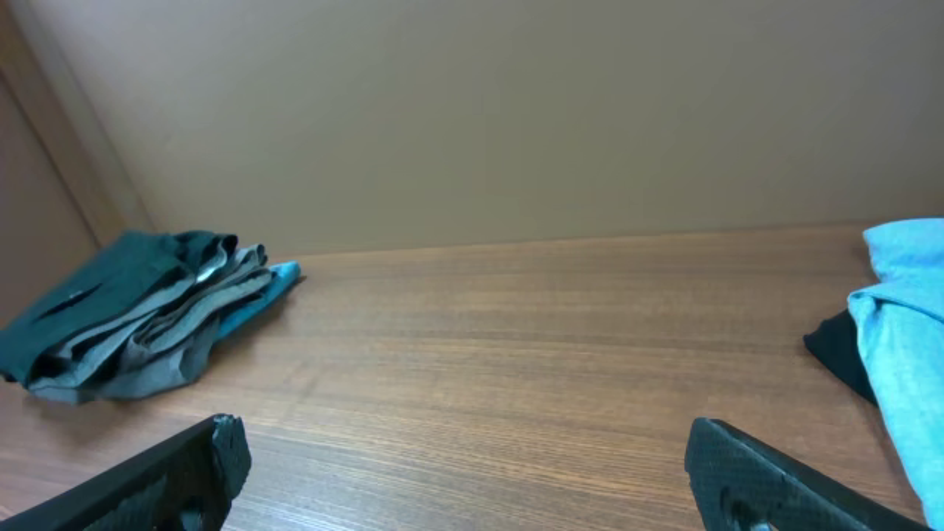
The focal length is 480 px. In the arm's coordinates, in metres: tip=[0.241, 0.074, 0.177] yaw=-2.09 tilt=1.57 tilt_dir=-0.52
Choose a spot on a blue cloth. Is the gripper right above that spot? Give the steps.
Blue cloth: at (896, 309)
Going straight down, the gripper lands: below the image
Gap right in the image ≈ 0.268 m
Gap up in the image ≈ 0.218 m
Image right, in the arm's axes = (cos(yaw), sin(yaw)) = (cos(-2.09), sin(-2.09)) = (-0.496, -0.868)
Image up, in the arm's axes = (-sin(yaw), cos(yaw)) = (0.868, -0.496)
Move = gap right × image right + gap up × image up = 0.268 × (-0.496, -0.868) + 0.218 × (0.868, -0.496) = (0.056, -0.341) m
Goal = tip + move = (0.241, 0.074) + (0.056, -0.341) = (0.297, -0.267) m
Length of the move = √(0.056² + (-0.341)²) = 0.346 m
Lined up (within 0.02 m)? 0.346 ≥ 0.02, so no
